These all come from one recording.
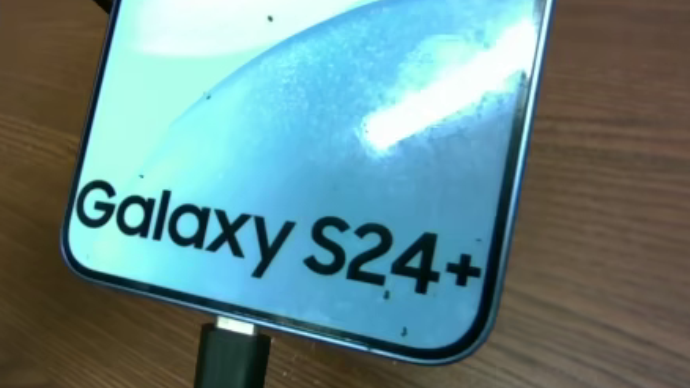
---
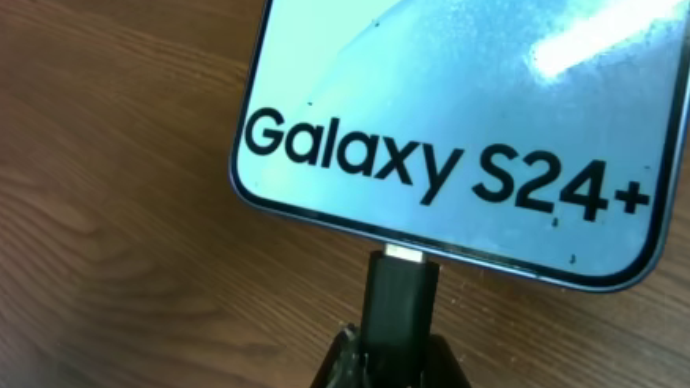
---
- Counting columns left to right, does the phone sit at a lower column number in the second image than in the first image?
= no
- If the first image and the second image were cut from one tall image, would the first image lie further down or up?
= up
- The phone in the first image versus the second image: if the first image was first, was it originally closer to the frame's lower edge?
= yes
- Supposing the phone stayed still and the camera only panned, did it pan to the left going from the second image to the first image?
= no
